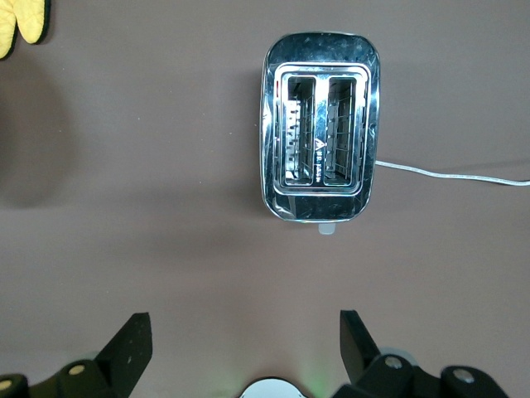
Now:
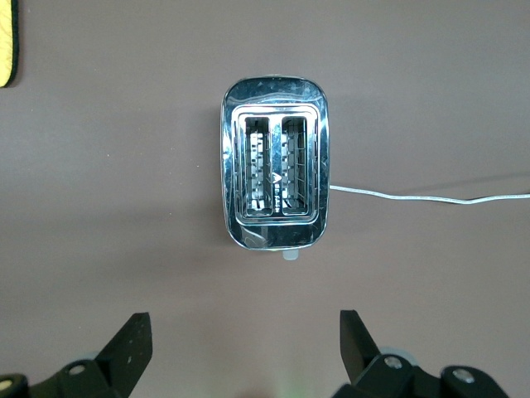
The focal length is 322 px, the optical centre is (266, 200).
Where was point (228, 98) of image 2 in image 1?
[272, 55]
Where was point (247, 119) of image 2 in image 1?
[290, 80]
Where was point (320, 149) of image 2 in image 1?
[368, 115]
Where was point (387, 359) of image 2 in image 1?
on the gripper
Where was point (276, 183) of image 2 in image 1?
[318, 150]
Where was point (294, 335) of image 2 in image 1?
[321, 313]
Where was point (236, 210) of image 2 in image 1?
[274, 177]
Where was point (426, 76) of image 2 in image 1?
[486, 41]
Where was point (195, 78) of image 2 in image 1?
[232, 38]
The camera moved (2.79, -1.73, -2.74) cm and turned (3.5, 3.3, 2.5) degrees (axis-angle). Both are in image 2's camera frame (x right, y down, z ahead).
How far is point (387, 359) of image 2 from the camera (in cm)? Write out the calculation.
Match in image 1: it moves with the camera, so can't triangulate
Depth ~ 10.5 cm
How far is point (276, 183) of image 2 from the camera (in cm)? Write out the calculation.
Match in image 1: (318, 150)
Lens distortion: small
With the camera's turn undone = (318, 150) rotated by (-3.5, -3.3, -2.5) degrees = (297, 168)
Parallax in x = 297 - 276 = 21 px
Pixels from centre = 297 - 266 = 31 px
Depth = (focal length * move right - pixels from centre * move ahead) / parallax = (322 * 2.79 - 31 * (-2.74)) / 21 = (898.38 - (-84.94)) / 21 = 983.32 / 21 = 46.8 cm
